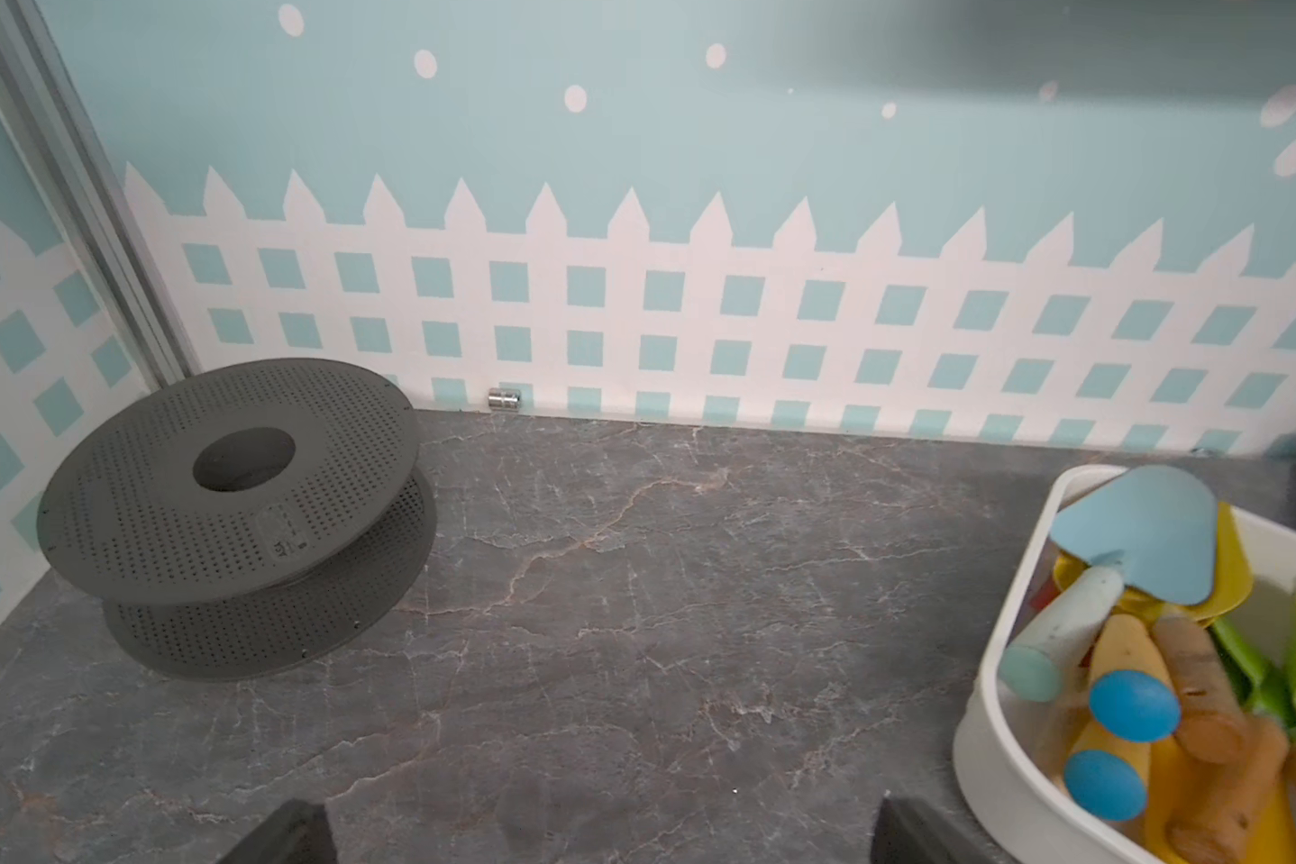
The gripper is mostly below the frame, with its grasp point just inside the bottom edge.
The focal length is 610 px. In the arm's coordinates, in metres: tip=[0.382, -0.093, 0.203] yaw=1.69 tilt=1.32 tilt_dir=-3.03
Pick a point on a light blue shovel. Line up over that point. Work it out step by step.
Light blue shovel: at (1139, 532)
Where the gripper would land: below the image
Gap right in the image: about 0.311 m
Gap up in the image: about 0.201 m
Image right, in the arm's axes = (cos(yaw), sin(yaw)) = (cos(1.69), sin(1.69)) = (-0.119, 0.993)
Image up, in the arm's axes = (-sin(yaw), cos(yaw)) = (-0.993, -0.119)
Move = gap right * image right + gap up * image up = 0.311 * (-0.119, 0.993) + 0.201 * (-0.993, -0.119) = (-0.237, 0.285) m
Target = tip + move = (0.382, -0.093) + (-0.237, 0.285) = (0.145, 0.192) m
Distance to move = sqrt((-0.237)^2 + 0.285^2) = 0.371 m
Lined up to begin with (within 0.02 m)? 0.371 >= 0.02, so no
